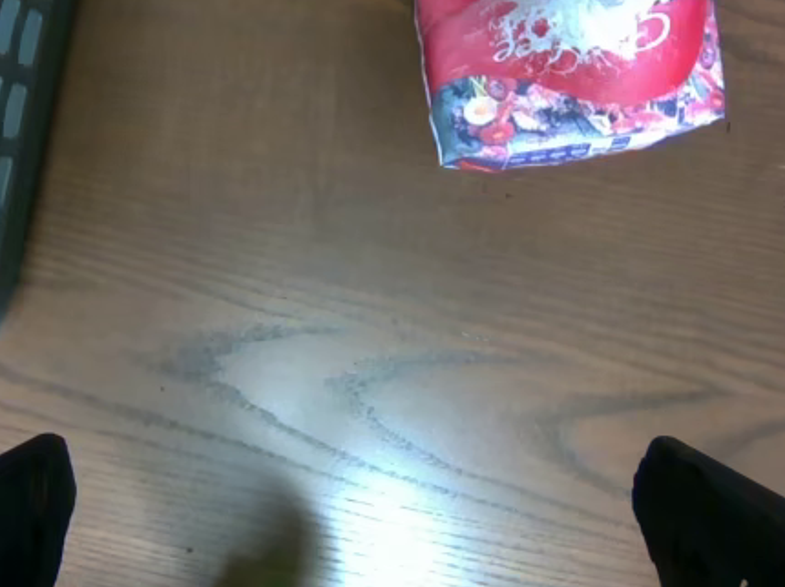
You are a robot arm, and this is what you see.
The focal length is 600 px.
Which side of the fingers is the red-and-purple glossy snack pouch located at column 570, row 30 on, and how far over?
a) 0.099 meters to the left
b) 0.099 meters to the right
b
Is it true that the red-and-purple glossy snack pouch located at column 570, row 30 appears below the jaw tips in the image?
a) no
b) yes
a
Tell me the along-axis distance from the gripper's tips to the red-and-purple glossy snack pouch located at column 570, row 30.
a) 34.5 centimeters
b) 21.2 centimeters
b
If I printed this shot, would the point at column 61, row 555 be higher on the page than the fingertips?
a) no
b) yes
a
